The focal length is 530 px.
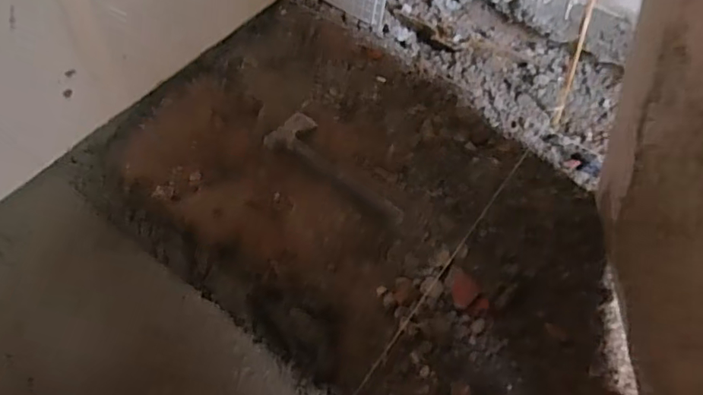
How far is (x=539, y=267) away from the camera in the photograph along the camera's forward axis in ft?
2.606

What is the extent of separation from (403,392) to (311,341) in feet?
0.428

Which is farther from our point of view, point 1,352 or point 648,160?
point 1,352

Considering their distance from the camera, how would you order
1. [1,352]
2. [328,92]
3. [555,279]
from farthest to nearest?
[328,92] → [555,279] → [1,352]

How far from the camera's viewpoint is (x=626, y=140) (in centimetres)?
65.5

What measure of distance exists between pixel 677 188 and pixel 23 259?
2.688ft

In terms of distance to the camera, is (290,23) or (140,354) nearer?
(140,354)

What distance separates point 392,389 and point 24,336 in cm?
48.7

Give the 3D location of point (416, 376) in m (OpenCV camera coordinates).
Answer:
(0.081, 0.224, 0.686)

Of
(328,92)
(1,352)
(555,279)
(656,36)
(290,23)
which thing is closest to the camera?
(656,36)

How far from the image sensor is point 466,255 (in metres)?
0.789

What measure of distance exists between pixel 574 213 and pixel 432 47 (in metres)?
0.443

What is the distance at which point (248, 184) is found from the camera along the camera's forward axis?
2.849 feet

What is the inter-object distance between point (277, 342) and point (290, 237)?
16.7 centimetres

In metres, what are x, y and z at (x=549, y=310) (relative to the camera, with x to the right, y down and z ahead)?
(0.274, 0.155, 0.760)

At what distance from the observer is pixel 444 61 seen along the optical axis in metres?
1.032

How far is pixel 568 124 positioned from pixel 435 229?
353mm

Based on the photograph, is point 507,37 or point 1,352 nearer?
point 1,352

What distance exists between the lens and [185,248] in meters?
0.771

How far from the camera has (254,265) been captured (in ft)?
2.499

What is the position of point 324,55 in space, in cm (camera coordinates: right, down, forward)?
(-5.4, -27.9, 102.2)

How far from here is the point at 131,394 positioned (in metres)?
0.669

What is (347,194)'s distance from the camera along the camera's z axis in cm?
85.2
